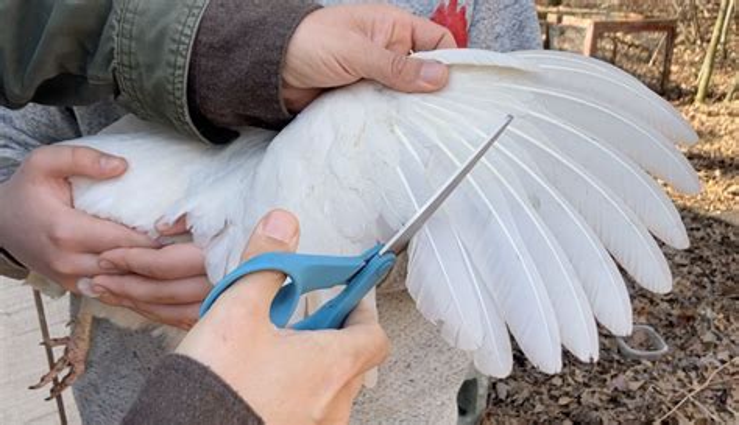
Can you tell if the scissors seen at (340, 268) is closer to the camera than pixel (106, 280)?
yes
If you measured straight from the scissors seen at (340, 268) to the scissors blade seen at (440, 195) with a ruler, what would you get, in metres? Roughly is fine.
Estimated: 0.09 metres.
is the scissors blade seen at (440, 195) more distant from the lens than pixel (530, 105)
no
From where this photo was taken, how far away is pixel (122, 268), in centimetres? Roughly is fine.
Its depth is about 83 centimetres.
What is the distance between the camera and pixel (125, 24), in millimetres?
Approximately 749 millimetres.
